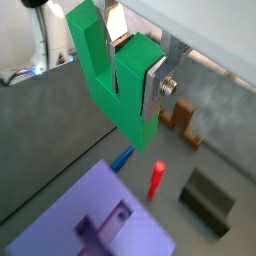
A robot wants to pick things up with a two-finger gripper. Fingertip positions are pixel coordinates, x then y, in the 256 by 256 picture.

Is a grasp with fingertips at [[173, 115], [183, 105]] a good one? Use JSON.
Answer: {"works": true}

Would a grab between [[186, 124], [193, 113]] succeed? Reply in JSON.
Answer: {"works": true}

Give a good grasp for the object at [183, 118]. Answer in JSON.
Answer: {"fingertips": [[173, 104], [194, 122]]}

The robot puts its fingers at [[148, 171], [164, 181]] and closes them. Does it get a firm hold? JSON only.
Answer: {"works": true}

